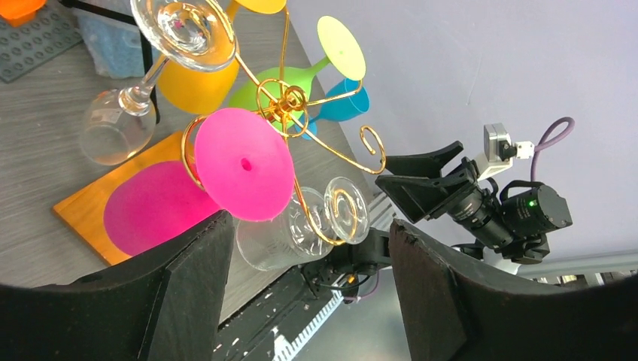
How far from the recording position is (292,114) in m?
0.29

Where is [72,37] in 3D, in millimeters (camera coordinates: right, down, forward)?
(-364, -213, 476)

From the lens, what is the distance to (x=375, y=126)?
0.88 m

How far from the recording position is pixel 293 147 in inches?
29.33

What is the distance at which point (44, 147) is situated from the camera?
0.42 meters

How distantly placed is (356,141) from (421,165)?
41.9 cm

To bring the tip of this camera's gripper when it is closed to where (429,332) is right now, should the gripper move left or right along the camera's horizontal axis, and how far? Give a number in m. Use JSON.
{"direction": "right", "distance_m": 0.035}

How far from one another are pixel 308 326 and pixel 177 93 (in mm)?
478

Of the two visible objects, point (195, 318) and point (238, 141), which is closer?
point (195, 318)

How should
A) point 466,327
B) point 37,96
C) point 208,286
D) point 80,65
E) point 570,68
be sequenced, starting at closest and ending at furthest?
1. point 466,327
2. point 208,286
3. point 37,96
4. point 80,65
5. point 570,68

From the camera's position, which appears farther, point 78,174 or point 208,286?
point 78,174

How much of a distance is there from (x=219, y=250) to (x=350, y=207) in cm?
16.2

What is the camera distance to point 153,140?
20.55 inches

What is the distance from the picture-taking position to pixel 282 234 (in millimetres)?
278

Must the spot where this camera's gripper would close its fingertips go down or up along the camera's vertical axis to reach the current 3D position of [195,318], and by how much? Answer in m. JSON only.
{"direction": "down", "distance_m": 0.025}

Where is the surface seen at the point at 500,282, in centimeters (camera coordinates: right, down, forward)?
(4.0, 2.2, 7.1)

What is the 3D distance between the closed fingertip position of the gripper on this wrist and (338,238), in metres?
0.12

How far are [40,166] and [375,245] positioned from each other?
20.79 inches

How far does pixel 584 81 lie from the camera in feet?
1.98

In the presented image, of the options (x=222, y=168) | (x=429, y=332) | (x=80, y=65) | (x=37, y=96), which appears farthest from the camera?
(x=80, y=65)

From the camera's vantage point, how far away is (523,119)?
2.232 feet

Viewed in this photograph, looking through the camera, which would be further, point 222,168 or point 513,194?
point 513,194

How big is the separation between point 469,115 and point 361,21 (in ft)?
1.15

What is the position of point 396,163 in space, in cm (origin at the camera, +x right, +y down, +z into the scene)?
(12.1, -2.8, 50.8)

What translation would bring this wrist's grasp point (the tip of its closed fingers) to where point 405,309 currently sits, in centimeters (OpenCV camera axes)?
(3.4, 2.7, -3.4)

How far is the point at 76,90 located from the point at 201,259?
19.76 inches

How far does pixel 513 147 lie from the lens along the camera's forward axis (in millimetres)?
399
